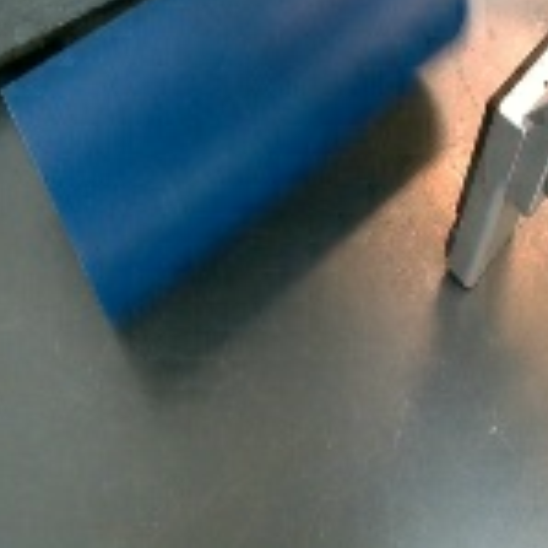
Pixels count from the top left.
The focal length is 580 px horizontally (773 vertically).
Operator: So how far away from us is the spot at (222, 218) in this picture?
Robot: 12.5 cm
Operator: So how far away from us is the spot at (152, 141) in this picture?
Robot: 11.5 cm
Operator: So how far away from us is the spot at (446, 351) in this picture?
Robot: 12.2 cm
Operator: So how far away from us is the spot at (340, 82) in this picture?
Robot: 12.8 cm
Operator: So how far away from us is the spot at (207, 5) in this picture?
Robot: 12.3 cm
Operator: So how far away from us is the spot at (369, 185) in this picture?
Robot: 14.2 cm
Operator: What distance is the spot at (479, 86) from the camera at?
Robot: 15.4 cm
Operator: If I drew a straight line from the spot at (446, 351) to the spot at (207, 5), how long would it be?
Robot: 7.6 cm
